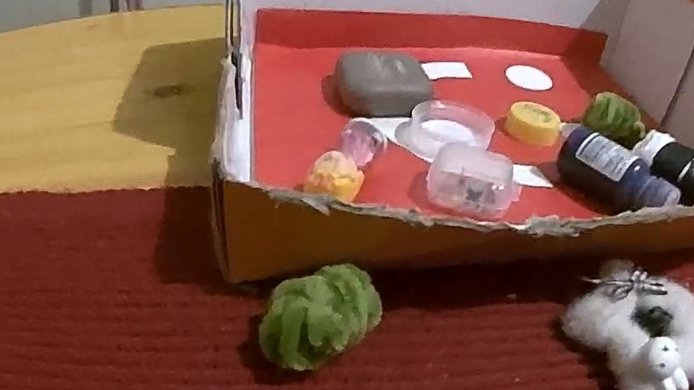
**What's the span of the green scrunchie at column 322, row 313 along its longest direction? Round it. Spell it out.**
Four centimetres.

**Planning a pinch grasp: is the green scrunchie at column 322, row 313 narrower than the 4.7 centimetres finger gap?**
Yes.

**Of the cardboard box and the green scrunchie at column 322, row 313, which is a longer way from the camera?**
The cardboard box.

